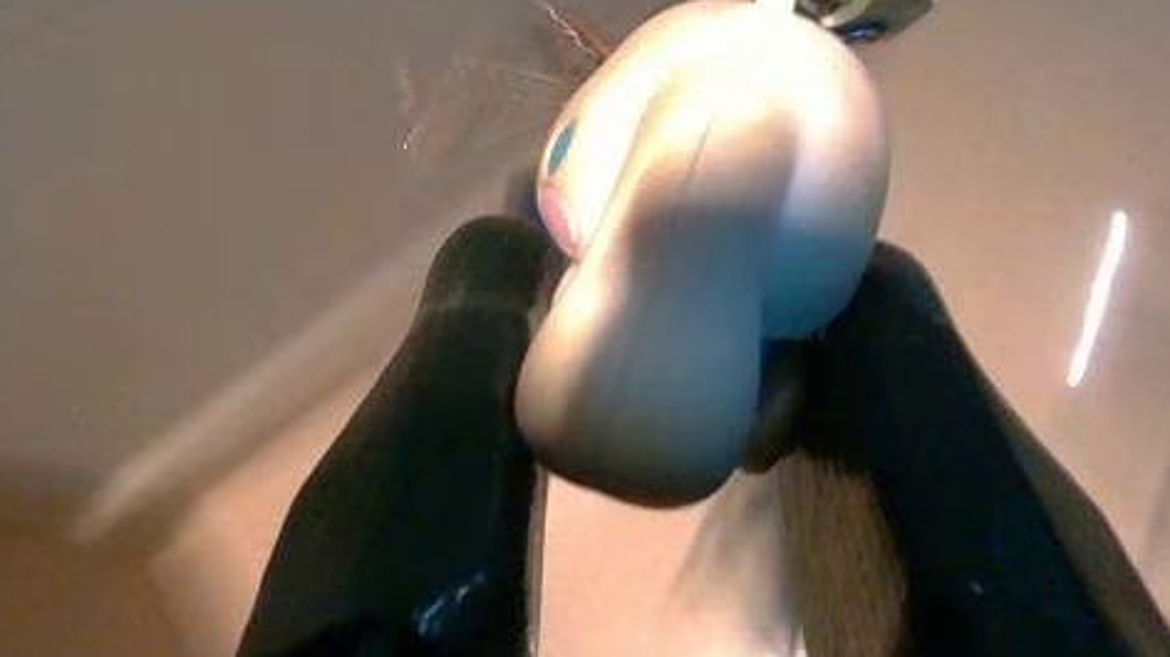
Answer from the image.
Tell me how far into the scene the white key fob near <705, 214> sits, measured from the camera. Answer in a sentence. The white key fob near <705, 214> sits about 69mm away.
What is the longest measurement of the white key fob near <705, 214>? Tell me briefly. Around 38mm long.
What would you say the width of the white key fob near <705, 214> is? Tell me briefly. 25mm
